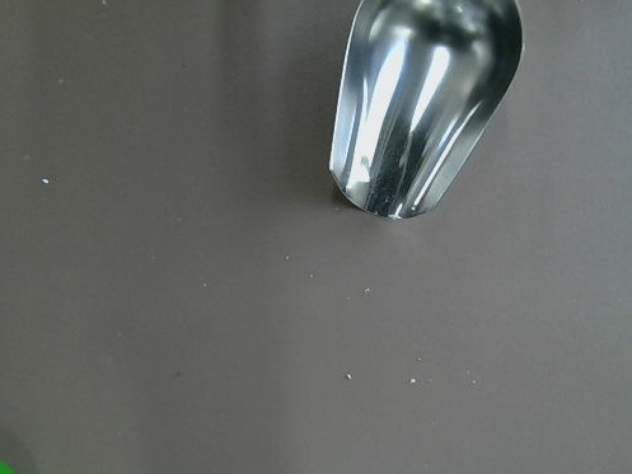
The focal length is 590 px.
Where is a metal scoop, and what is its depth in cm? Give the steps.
Location: (435, 46)
Edge pixels: (342, 82), (495, 108)
Size in the image = sqrt((495 - 342)^2 + (108 - 82)^2) = 155 px
True size ≈ 8.9 cm
Distance from the camera = focal length * true size / size in the image = 590 * 8.9 / 155 = 33.9 cm
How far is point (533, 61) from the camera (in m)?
0.367
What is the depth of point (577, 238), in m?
0.365
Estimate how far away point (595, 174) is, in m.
0.366
